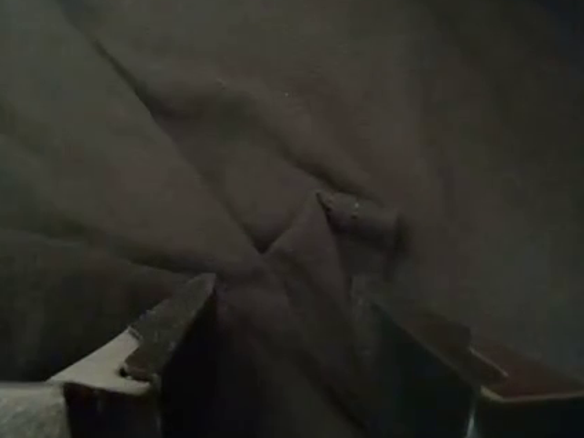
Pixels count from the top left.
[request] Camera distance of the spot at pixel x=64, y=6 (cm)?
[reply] 15.5 cm
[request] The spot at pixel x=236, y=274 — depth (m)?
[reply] 0.125 m
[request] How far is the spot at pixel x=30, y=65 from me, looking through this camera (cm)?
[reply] 14.5 cm
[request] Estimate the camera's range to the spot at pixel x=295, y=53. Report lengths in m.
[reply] 0.150 m
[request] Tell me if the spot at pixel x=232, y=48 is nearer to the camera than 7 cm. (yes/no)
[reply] no
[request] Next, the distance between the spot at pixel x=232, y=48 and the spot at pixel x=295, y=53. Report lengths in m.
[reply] 0.022 m
